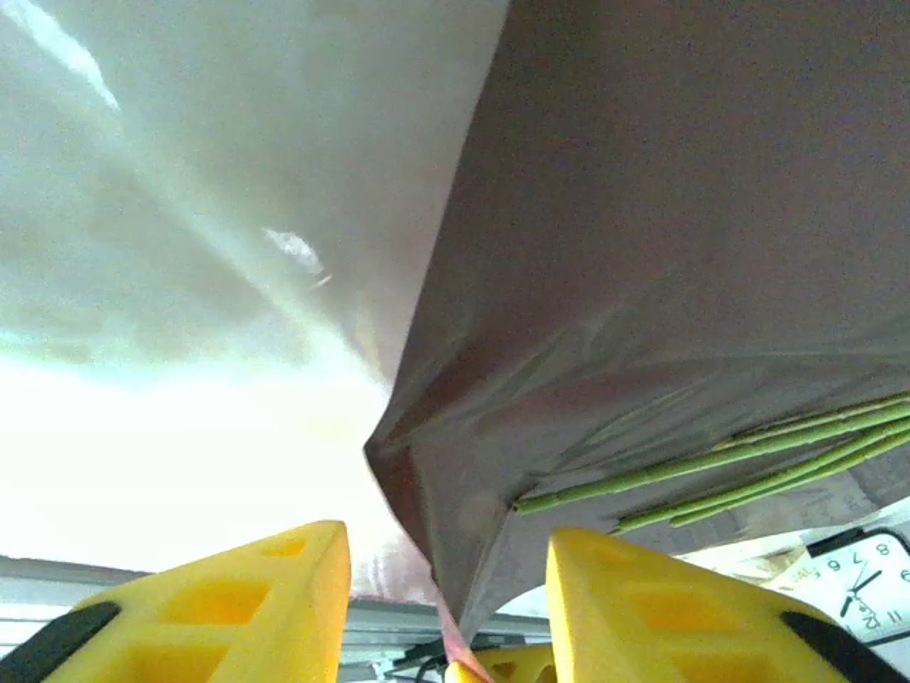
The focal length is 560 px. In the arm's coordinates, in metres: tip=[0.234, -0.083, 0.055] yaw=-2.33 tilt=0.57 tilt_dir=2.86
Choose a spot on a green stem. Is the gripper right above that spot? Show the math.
Green stem: pixel (842, 426)
Where the gripper would land: (390, 342)
Error right in the picture ≈ 0.193 m
Error up in the picture ≈ -0.126 m
Picture right, in the arm's axes = (cos(yaw), sin(yaw)) = (cos(-2.33), sin(-2.33)) = (-0.688, -0.725)
Picture up, in the arm's axes = (-sin(yaw), cos(yaw)) = (0.725, -0.688)
Move = error right * picture right + error up * picture up = 0.193 * (-0.688, -0.725) + (-0.126) * (0.725, -0.688) = (-0.224, -0.053) m
New position = tip + move = (0.234, -0.083) + (-0.224, -0.053) = (0.010, -0.136) m
Distance to move = sqrt((-0.224)^2 + (-0.053)^2) = 0.230 m
Lined up (within 0.02 m)? 0.230 >= 0.02, so no
